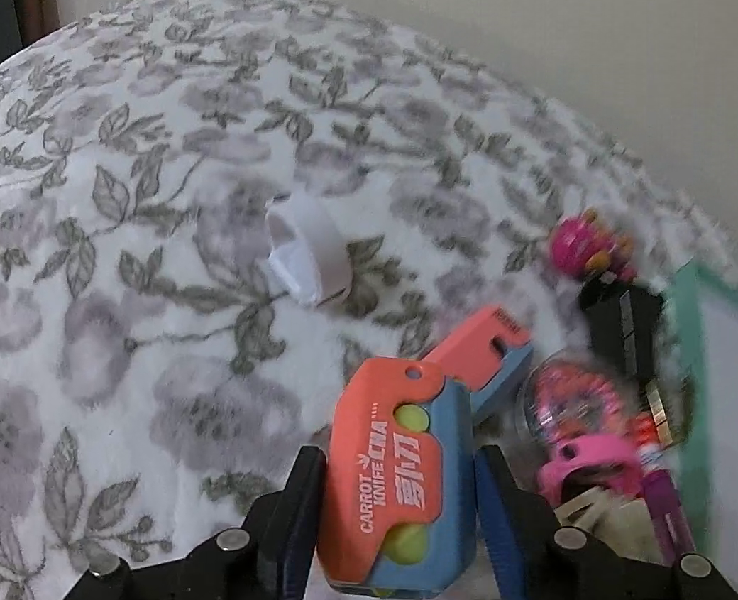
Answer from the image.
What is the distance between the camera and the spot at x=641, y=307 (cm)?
22.0 centimetres, roughly.
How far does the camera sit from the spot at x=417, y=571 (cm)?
About 9.1 centimetres from the camera.
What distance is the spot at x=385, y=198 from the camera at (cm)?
Its depth is about 28.8 centimetres.
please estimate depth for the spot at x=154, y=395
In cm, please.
Roughly 18.7 centimetres.
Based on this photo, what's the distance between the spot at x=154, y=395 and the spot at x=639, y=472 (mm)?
The distance is about 239 millimetres.
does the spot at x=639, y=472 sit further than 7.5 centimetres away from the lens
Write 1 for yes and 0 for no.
1
